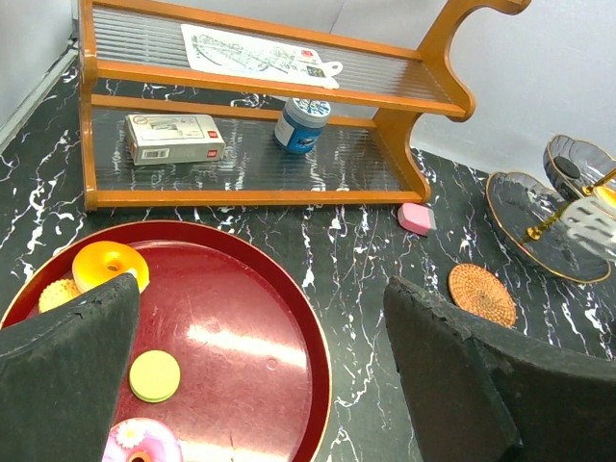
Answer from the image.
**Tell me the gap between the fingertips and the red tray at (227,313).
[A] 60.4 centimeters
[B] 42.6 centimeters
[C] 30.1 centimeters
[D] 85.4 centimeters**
C

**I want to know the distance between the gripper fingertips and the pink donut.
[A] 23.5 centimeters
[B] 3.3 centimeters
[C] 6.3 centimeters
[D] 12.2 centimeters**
A

